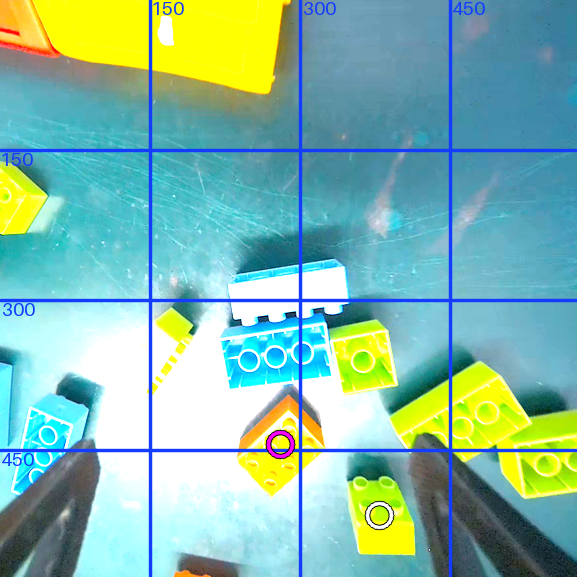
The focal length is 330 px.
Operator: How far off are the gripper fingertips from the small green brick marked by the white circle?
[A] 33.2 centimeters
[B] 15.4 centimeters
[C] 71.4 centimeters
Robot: [B]
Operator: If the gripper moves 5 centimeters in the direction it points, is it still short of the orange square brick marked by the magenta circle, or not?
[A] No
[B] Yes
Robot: [B]
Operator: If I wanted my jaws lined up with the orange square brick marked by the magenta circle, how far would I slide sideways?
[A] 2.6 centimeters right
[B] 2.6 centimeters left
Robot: [A]
